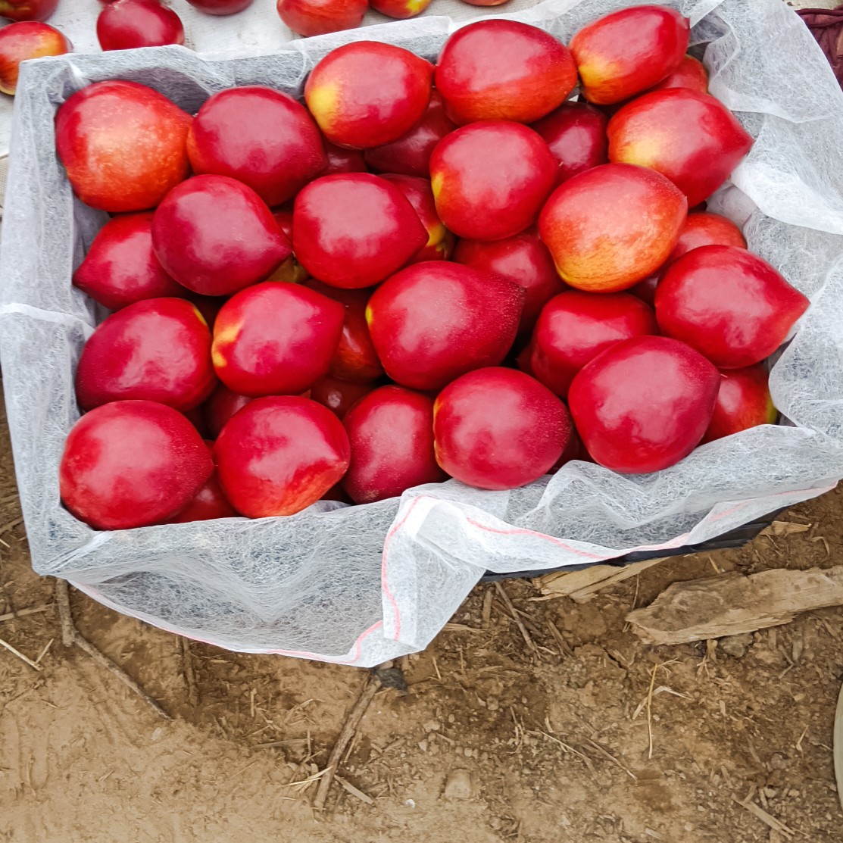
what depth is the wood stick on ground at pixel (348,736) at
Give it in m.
Approximately 0.628 meters

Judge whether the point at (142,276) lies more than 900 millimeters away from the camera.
No

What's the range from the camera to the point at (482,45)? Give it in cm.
Approximately 45.3 centimeters

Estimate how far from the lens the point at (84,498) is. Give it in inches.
Approximately 16.1 inches

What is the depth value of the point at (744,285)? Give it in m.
Approximately 0.430 meters

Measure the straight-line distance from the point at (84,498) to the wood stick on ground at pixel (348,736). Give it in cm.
Approximately 27.4 centimeters

